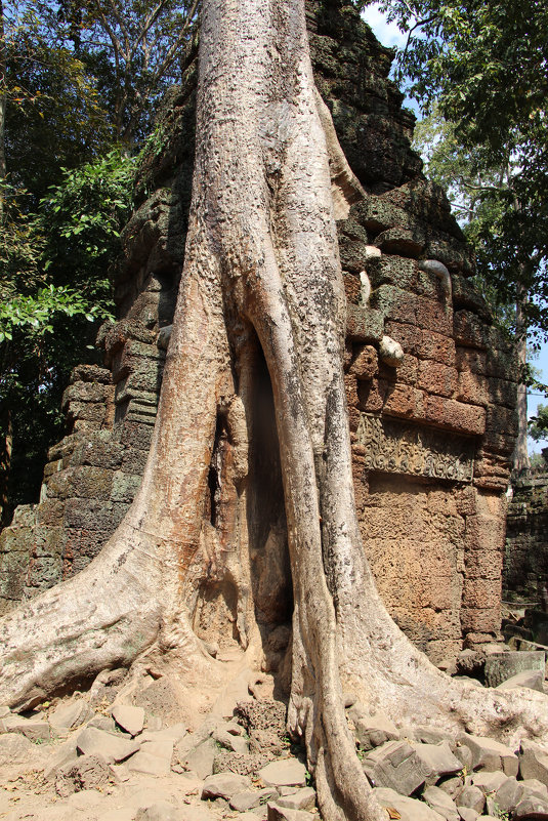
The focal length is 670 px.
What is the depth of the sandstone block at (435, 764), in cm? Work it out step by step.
Endpoints: (416, 743), (432, 784)
Actual span ≈ 16.1 cm
Span in pixels = √((432 − 416)² + (784 − 743)²) = 44 px
Distance from the camera = focal length × actual span ÷ span in pixels = 670 × 16.1 ÷ 44 = 245.2 cm
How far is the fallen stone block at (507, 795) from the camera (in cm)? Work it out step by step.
Endpoints: (489, 811), (519, 781)
Actual span ≈ 15.0 cm
Span in pixels = √((519 − 489)² + (811 − 781)²) = 42 px
Distance from the camera = focal length × actual span ÷ span in pixels = 670 × 15.0 ÷ 42 = 239.3 cm
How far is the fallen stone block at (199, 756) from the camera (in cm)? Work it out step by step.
Endpoints: (214, 739), (193, 774)
Actual span ≈ 15.1 cm
Span in pixels = √((214 − 193)² + (774 − 739)²) = 41 px
Distance from the camera = focal length × actual span ÷ span in pixels = 670 × 15.1 ÷ 41 = 246.8 cm
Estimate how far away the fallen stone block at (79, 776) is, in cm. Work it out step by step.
Endpoints: (54, 782), (110, 767)
Actual span ≈ 19.7 cm
Span in pixels = √((110 − 54)² + (782 − 767)²) = 58 px
Distance from the camera = focal length × actual span ÷ span in pixels = 670 × 19.7 ÷ 58 = 227.6 cm
